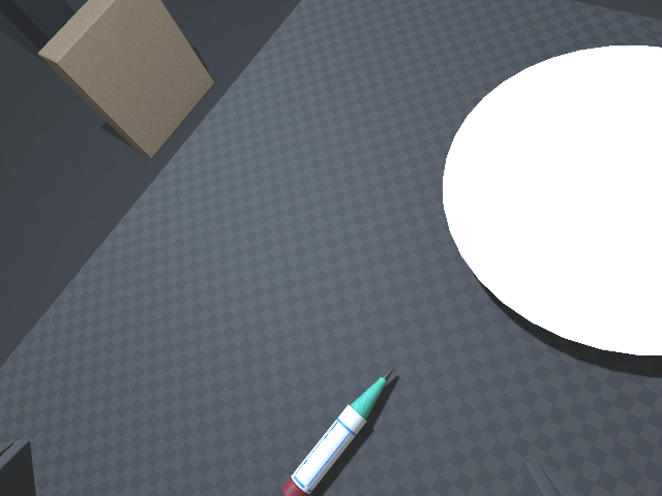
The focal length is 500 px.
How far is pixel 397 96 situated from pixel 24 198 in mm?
1857

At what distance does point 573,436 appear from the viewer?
292 millimetres

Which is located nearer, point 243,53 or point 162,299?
point 162,299

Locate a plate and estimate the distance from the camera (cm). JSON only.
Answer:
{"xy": [568, 195], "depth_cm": 34.9}

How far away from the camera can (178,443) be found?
35.0cm

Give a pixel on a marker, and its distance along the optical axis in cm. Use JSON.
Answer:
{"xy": [334, 441], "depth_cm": 30.9}

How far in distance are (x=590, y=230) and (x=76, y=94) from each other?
2.169 meters

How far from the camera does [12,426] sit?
0.390 meters

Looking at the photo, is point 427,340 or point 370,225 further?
point 370,225

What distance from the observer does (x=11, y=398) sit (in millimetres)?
400

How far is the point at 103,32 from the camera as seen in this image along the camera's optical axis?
1.430 meters

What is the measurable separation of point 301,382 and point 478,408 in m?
0.118

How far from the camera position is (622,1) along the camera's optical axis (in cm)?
153.7

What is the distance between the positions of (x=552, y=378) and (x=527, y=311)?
44mm

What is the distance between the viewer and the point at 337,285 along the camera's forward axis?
1.211 ft

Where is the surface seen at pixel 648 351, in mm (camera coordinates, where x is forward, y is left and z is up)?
(283, -180, -59)

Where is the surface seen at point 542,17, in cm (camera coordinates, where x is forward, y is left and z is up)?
(42.4, -18.0, 19.7)

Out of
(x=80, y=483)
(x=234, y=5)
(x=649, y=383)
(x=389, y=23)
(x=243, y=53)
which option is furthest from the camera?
(x=234, y=5)

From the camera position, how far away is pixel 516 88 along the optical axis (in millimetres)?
381
